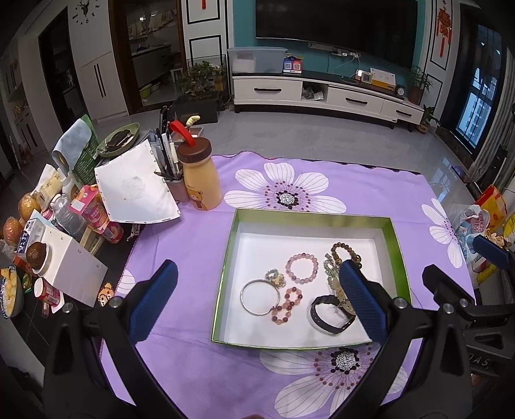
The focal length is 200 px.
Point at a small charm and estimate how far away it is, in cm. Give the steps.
Pixel: (275, 277)
Opposite edges: (268, 271), (285, 285)
Size in pixels = sqrt((285 - 268)**2 + (285 - 271)**2) = 22 px
True size ~ 3.6 cm
Distance from the camera = focal length * true size / size in pixels = 200 * 3.6 / 22 = 32.7 cm
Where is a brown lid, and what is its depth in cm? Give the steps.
Pixel: (195, 152)
Opposite edges: (177, 156), (211, 144)
Size in pixels = sqrt((211 - 177)**2 + (156 - 144)**2) = 36 px
True size ~ 6.1 cm
Distance from the camera = focal length * true size / size in pixels = 200 * 6.1 / 36 = 33.9 cm
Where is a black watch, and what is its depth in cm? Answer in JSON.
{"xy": [325, 314], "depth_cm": 26.4}
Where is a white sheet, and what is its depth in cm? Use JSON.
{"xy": [135, 190], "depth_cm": 35.1}
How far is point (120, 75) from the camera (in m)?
1.559
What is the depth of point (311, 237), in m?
0.358
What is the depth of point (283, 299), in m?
0.284
